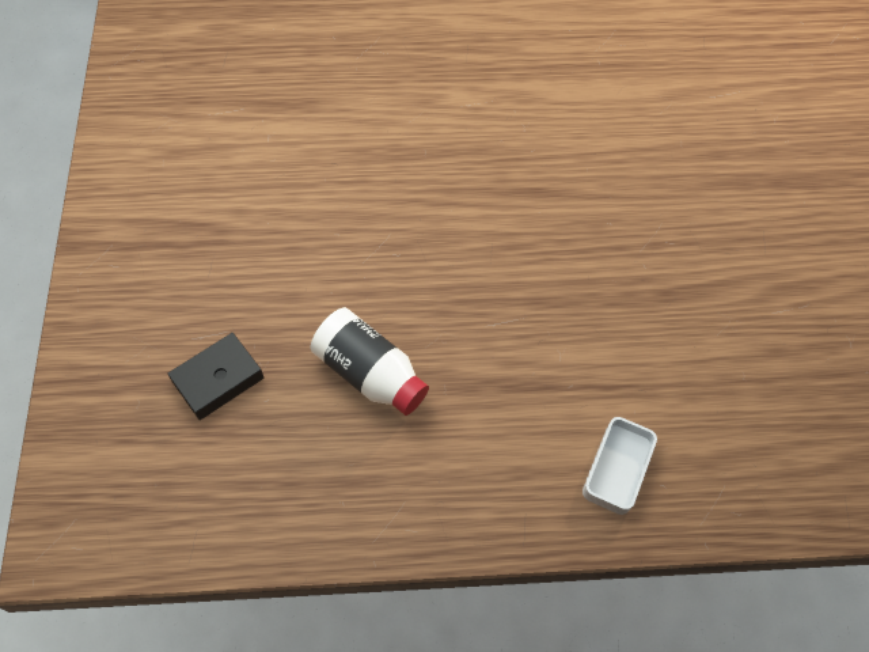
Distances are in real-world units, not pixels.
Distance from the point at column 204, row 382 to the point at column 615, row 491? 33.8 cm
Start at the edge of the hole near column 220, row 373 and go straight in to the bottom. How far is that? 0.4 cm
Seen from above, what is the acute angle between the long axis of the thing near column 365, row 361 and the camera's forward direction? 53 deg
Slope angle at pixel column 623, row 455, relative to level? 0 deg
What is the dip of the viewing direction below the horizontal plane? 61 deg
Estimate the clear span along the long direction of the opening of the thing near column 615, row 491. 6.6 cm
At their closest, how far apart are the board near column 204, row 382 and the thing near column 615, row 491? 27.3 cm
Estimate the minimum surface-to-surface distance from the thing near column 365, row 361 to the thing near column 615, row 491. 14.1 cm
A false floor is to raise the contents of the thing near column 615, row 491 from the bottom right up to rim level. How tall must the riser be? 1.3 cm
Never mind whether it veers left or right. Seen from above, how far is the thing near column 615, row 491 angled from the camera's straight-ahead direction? 21 deg
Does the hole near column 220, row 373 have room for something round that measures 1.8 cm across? nope
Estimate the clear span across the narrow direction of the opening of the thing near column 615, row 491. 3.4 cm
